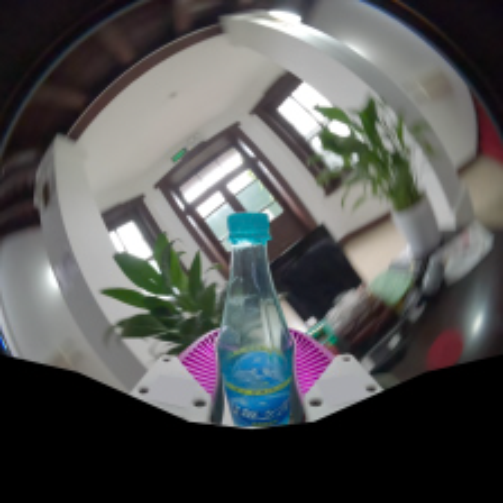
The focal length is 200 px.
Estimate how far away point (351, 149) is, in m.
0.425
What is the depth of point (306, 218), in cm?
320.2
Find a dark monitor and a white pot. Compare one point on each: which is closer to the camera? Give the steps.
Dark monitor: at (319, 275), depth ≈ 89.3 cm
White pot: at (414, 227), depth ≈ 41.8 cm
Comparison: 41.8 < 89.3
Closer: white pot
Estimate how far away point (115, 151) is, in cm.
201.0
